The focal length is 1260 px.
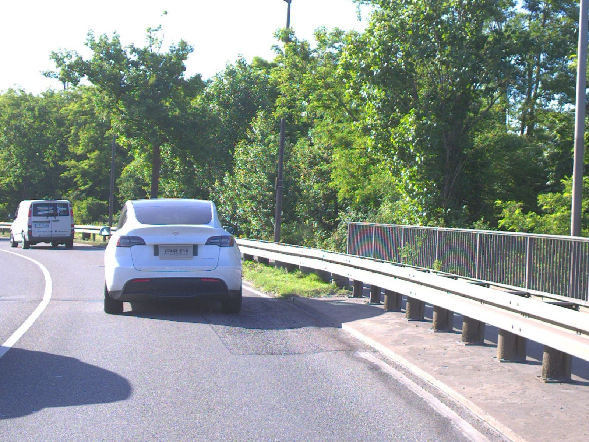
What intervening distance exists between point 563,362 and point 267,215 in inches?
1695

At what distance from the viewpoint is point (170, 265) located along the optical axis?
16.4m

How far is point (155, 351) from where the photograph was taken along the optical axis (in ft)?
42.3

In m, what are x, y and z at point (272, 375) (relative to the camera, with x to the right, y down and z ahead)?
(-0.20, 1.34, 11.03)

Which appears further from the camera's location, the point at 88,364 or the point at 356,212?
the point at 356,212

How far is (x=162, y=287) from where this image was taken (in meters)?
16.4

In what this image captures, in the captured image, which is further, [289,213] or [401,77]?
[289,213]

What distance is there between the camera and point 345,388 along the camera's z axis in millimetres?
10299

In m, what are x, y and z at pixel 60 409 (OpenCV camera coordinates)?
(-1.74, 1.39, 9.34)

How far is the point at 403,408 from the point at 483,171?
2323cm

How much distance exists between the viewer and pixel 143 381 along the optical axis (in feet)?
35.4

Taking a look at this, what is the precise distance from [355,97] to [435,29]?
19.1 feet

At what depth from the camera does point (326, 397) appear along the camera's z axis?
999 cm

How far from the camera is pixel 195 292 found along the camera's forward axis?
53.9 ft

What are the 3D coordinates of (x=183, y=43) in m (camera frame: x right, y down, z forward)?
(-4.06, -6.41, 45.90)

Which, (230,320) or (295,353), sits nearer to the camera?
(295,353)

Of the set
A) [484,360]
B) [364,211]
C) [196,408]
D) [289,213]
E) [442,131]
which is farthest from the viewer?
[289,213]

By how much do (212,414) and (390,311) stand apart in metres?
7.96

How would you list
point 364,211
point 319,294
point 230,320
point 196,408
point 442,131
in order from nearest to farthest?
point 196,408
point 230,320
point 319,294
point 442,131
point 364,211

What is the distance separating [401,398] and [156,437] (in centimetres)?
227

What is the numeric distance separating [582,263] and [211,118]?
98.6ft

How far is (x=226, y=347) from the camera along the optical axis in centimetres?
1340

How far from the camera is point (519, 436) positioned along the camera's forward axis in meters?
7.92
